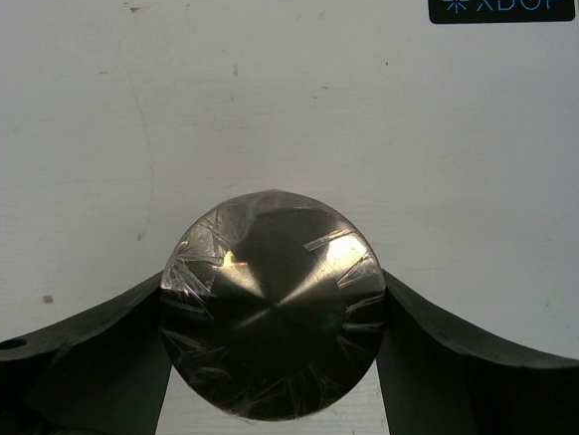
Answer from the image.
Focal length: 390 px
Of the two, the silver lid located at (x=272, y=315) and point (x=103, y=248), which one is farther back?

Probably point (x=103, y=248).

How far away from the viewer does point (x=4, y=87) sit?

The depth is 10.4 inches.

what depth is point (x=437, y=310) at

Roughly 3.9 inches.

